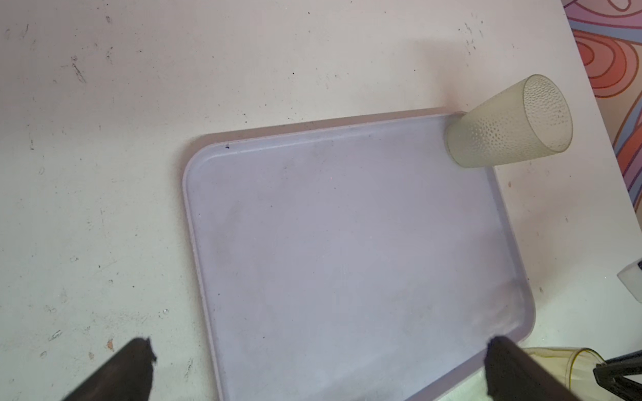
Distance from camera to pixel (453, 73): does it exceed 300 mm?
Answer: Yes.
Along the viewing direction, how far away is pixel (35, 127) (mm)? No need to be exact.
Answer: 250
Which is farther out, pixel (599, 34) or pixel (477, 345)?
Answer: pixel (599, 34)
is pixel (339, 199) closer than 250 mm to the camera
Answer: No.
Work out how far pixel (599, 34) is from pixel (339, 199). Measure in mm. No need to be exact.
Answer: 674
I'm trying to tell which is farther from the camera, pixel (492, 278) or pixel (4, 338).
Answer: pixel (492, 278)
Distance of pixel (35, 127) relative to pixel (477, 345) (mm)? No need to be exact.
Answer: 466
